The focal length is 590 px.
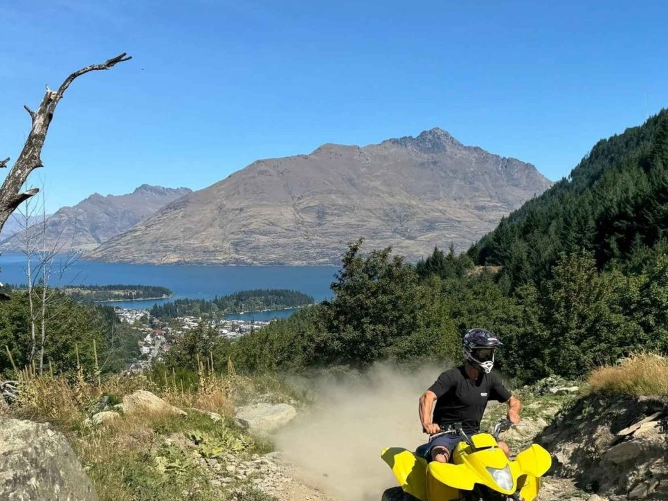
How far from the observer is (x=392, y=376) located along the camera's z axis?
23.5 metres

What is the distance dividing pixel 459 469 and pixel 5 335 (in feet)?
130

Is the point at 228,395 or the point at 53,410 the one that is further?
the point at 228,395

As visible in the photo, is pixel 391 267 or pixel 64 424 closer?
pixel 64 424

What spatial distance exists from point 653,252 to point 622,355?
124 feet

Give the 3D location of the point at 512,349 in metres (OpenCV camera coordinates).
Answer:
(9.52, 5.39, 32.76)

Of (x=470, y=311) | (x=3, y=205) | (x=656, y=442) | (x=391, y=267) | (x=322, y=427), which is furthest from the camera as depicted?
(x=470, y=311)

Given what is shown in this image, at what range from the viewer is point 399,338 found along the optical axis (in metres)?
25.4

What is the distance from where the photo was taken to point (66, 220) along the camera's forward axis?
80.2 feet

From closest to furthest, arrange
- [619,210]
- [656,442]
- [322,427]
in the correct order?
[656,442] < [322,427] < [619,210]

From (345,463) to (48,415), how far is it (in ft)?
15.6

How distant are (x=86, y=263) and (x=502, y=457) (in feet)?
58.5

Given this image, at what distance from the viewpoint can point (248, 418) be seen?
1127cm

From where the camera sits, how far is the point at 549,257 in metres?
81.1

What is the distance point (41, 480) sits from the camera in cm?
362

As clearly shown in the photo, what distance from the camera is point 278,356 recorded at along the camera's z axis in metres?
40.7

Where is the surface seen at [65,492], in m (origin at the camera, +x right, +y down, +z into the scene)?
(-1.83, 1.65, 3.84)

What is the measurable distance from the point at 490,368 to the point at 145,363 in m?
23.3

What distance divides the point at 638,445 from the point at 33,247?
1393cm

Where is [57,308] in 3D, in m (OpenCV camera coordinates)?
(-14.89, 3.12, 30.58)

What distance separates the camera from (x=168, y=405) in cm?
1011

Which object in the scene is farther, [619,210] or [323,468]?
[619,210]

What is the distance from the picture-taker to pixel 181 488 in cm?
702
